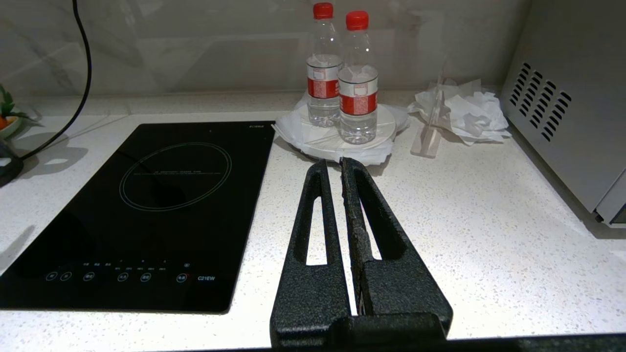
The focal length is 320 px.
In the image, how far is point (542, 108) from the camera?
511 mm

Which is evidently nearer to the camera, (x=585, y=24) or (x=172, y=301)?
(x=172, y=301)

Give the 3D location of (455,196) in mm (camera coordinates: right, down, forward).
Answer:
(223, 30, 486)

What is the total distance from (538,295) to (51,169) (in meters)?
0.801

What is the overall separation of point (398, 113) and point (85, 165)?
2.006 feet

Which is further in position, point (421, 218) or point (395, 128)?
point (395, 128)

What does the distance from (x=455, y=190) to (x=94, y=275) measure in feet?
1.720

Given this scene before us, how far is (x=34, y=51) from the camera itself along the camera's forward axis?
0.678 meters

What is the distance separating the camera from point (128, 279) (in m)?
0.394

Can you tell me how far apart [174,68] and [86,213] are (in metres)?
0.361

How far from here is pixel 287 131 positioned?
579 mm

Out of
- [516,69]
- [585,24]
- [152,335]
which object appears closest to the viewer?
[152,335]

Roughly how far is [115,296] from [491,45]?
2.499 feet

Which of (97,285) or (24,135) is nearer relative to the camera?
(97,285)

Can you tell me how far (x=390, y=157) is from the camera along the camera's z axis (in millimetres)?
567

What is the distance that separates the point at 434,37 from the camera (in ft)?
2.029

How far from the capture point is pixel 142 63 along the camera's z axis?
2.249ft

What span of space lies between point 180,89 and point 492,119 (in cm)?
66.4

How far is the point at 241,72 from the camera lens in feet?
2.253

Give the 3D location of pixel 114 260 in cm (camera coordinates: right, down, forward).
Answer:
(-26.1, 11.1, 41.6)

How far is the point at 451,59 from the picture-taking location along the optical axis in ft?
2.112

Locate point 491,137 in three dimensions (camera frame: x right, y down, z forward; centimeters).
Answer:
(33.4, -7.4, 58.0)

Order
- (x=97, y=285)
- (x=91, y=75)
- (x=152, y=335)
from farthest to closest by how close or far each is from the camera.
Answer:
(x=91, y=75)
(x=97, y=285)
(x=152, y=335)
